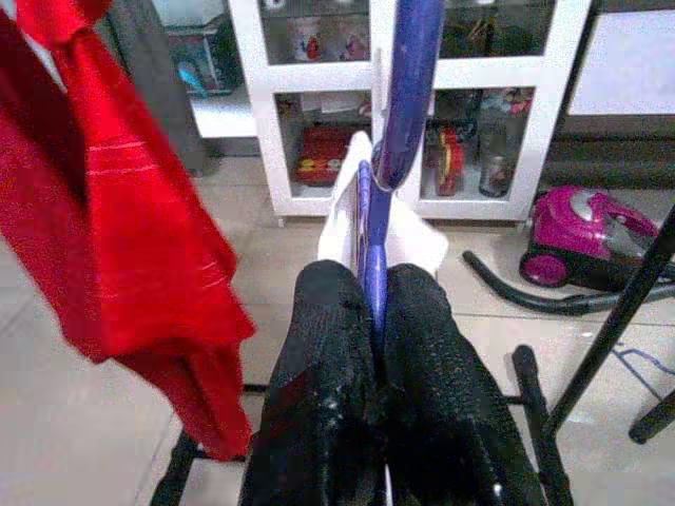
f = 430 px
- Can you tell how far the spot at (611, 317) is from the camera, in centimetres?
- 53.0 cm.
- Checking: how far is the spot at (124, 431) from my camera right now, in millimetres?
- That's 834 mm.
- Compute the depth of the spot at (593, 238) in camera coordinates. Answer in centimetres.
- 89.9 cm from the camera.
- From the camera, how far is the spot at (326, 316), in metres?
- 0.070 m.
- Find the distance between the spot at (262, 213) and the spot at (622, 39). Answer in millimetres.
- Straight line: 951 mm.
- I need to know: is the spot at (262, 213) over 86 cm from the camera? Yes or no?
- Yes
